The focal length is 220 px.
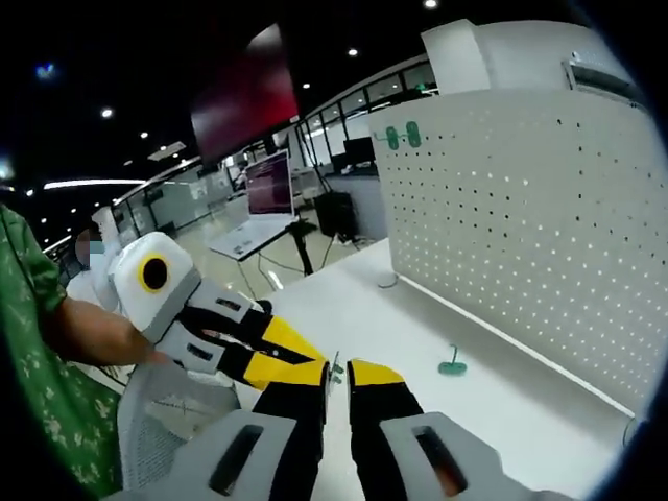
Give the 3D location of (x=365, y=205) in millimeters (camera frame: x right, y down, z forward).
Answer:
(319, -599, 2426)

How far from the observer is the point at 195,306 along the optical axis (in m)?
0.150

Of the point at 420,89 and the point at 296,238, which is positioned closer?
the point at 296,238

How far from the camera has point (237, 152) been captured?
2.217ft

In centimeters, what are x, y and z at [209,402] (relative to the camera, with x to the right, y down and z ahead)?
(-20.8, 23.4, 25.6)

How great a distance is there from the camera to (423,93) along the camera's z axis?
2669 mm

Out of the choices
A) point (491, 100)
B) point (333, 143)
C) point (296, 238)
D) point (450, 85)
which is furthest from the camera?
point (333, 143)

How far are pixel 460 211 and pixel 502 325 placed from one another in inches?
7.96

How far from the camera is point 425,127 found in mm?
272

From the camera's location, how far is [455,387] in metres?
0.243

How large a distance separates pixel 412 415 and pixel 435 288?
15.53 inches

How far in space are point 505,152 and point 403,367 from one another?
0.335 metres

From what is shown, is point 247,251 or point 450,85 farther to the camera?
point 450,85

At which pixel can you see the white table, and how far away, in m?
(418,334), 0.354 m

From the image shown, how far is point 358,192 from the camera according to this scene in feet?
7.935

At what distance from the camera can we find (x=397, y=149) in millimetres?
348

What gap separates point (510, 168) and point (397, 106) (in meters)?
0.209

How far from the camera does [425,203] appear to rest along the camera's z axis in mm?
349
